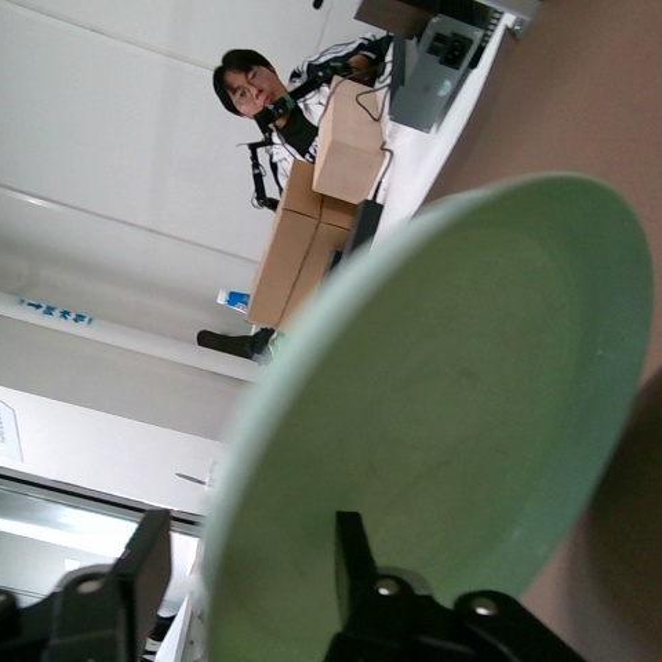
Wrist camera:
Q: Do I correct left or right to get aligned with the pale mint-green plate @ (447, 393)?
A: From the hand's current position, the pale mint-green plate @ (447, 393) is to the right.
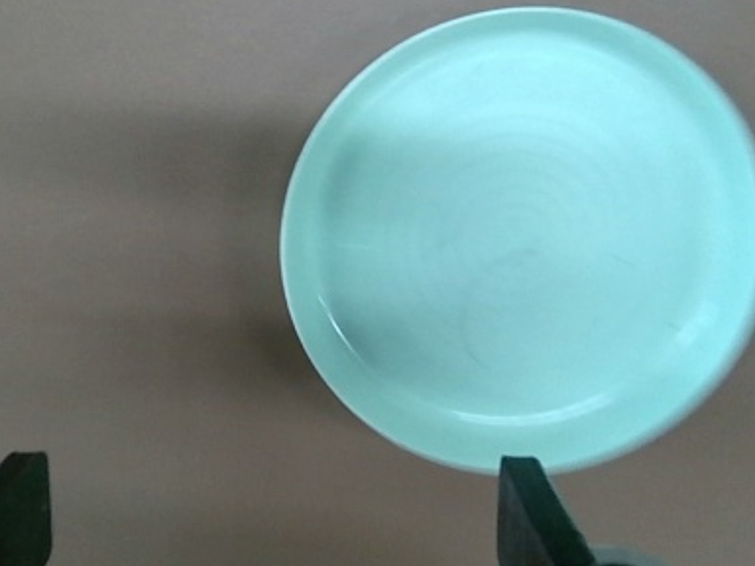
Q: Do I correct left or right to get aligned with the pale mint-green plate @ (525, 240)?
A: From the hand's current position, the pale mint-green plate @ (525, 240) is to the right.
